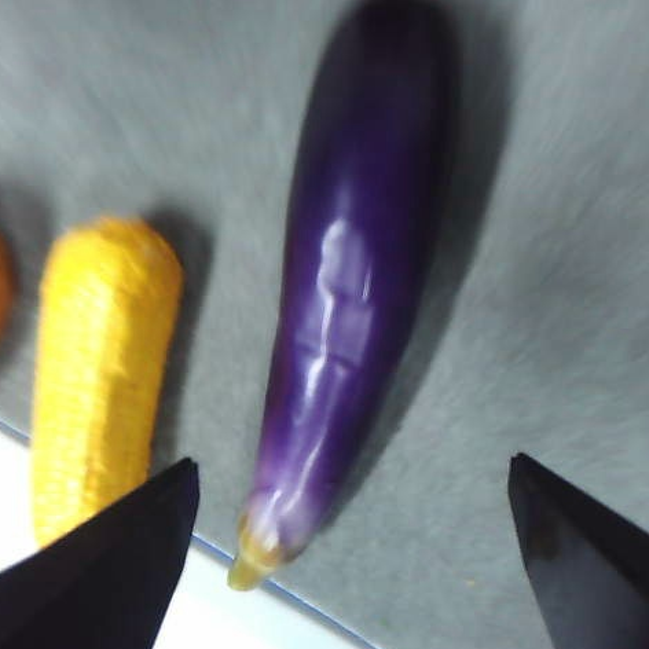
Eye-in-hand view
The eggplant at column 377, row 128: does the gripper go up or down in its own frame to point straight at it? up
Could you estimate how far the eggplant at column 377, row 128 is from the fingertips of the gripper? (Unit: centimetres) 10.1 centimetres
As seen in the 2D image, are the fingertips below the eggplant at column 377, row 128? yes
